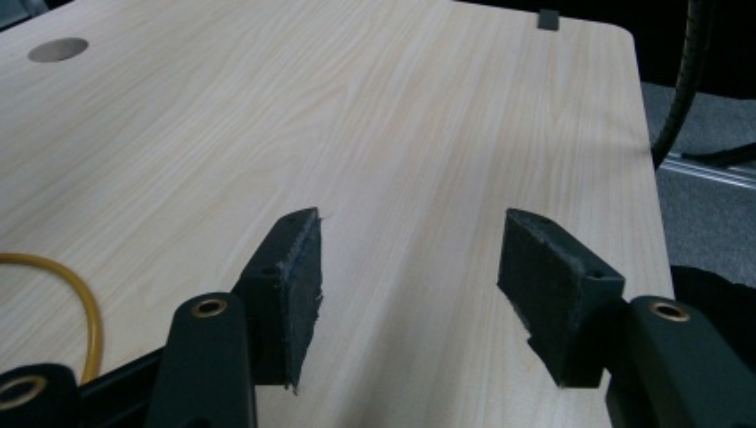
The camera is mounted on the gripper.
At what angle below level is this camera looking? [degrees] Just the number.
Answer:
49
